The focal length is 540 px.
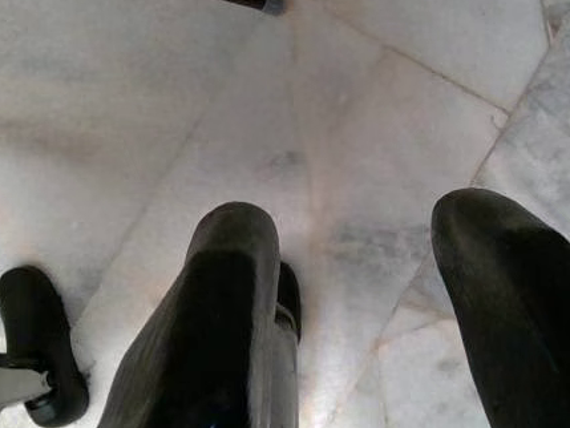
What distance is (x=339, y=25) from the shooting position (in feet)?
2.061

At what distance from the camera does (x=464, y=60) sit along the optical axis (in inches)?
24.48

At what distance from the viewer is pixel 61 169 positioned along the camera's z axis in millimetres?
652

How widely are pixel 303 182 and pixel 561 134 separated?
30.9 cm

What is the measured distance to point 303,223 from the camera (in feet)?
2.080

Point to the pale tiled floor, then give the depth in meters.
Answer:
(201,107), 0.639 meters

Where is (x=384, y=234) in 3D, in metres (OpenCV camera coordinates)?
(0.117, 0.023, 0.628)

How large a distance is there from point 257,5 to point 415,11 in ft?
0.617

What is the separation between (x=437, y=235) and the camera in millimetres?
102

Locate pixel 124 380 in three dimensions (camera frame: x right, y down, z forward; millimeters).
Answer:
(-21, 21, 70)

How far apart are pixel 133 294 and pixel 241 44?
32.6 centimetres

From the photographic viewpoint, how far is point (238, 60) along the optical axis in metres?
0.636

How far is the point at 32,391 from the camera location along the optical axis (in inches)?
22.20

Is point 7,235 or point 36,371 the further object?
point 7,235

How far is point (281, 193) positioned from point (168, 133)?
0.154 meters

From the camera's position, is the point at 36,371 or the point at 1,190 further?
the point at 1,190

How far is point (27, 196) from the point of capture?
25.82 inches
